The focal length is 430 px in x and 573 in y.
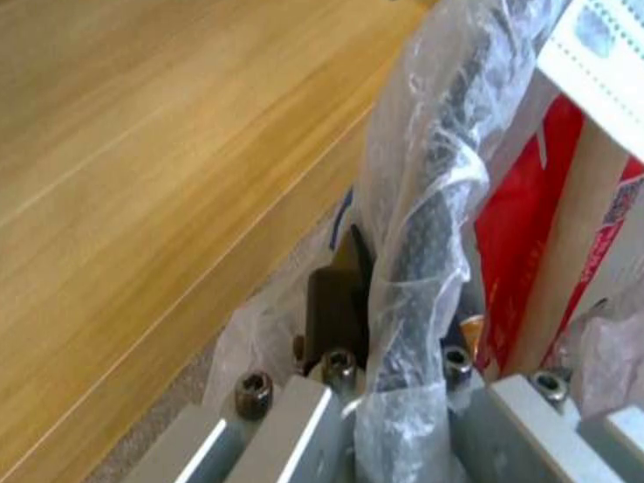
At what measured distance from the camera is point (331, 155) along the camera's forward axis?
1.261 feet

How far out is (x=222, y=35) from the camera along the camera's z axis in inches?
16.17

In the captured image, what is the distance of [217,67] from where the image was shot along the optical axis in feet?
1.286

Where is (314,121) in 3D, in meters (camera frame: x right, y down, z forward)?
(-0.006, -0.080, 0.383)

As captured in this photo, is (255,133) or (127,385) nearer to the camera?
(127,385)

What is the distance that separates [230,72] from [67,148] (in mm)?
143

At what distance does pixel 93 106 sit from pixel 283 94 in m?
0.157

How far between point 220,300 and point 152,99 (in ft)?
0.464

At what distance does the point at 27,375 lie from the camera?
26.1cm

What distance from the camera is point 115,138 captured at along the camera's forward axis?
344 millimetres

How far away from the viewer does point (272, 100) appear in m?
0.386

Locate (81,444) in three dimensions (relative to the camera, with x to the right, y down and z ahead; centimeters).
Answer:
(-16.4, 10.4, 28.8)

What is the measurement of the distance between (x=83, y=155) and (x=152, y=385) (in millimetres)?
144

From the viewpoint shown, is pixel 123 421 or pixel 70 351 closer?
pixel 70 351

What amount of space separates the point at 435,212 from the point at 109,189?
294mm

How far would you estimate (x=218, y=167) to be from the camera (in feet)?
1.140

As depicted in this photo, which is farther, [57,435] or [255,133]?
[255,133]

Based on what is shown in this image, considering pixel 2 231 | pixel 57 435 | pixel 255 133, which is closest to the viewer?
pixel 57 435

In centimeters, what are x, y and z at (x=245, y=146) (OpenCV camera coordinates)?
(-6.4, -6.0, 36.0)

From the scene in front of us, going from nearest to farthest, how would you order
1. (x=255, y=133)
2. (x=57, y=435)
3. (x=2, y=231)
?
(x=57, y=435) < (x=2, y=231) < (x=255, y=133)

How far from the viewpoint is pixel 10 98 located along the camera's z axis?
1.134 ft

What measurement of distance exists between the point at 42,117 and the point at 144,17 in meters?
0.119

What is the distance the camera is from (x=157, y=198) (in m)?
0.327
